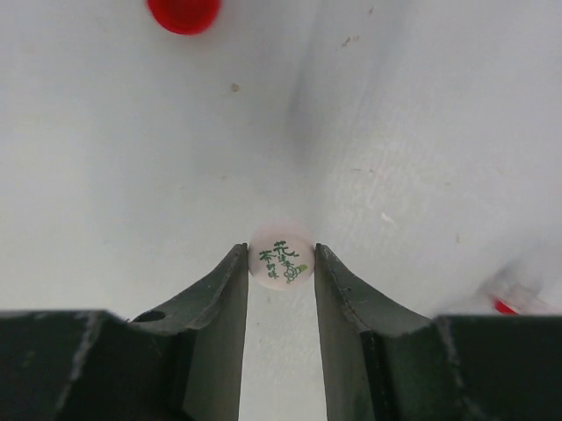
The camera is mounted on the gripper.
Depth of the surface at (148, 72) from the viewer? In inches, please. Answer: 6.7
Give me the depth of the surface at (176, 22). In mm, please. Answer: 156
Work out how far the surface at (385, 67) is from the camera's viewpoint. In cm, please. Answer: 16.4
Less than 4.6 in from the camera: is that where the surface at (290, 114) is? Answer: no
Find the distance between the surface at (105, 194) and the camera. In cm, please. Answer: 19.6
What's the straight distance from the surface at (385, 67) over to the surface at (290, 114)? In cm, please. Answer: 5.1
